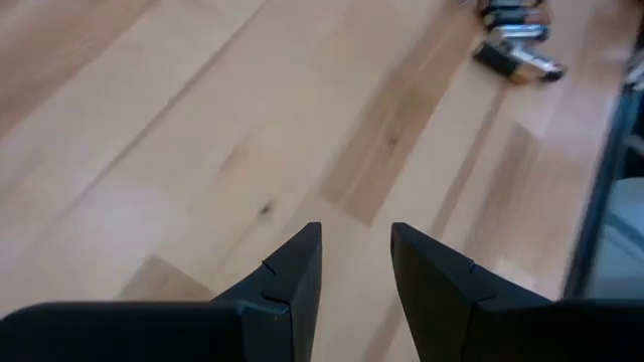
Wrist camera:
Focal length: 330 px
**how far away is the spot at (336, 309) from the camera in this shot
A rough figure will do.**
Maybe 18 centimetres.

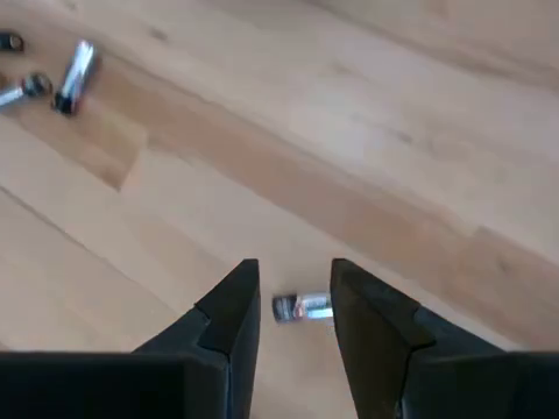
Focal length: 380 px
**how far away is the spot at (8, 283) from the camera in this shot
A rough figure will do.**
Maybe 26 centimetres.

